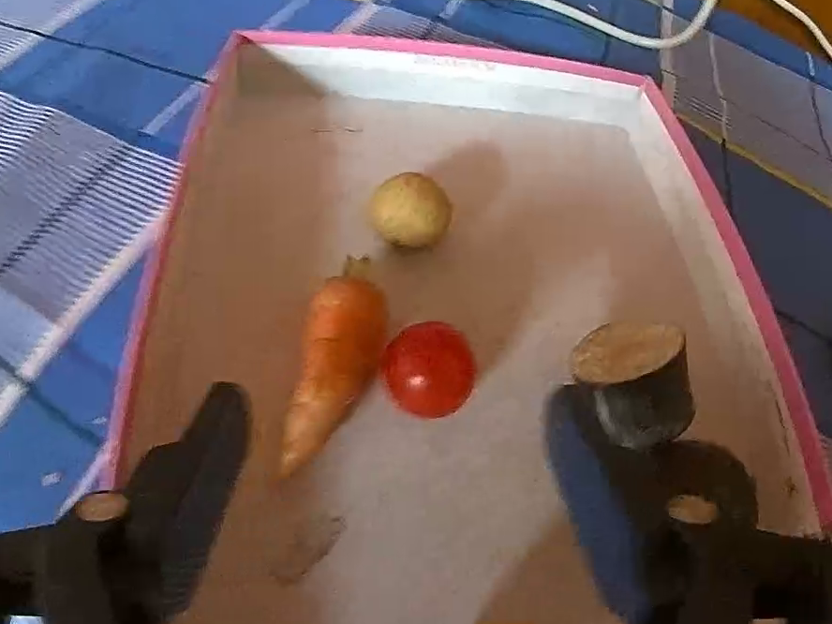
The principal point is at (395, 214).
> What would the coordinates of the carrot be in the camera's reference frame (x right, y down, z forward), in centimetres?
(-1.5, 3.3, 14.8)
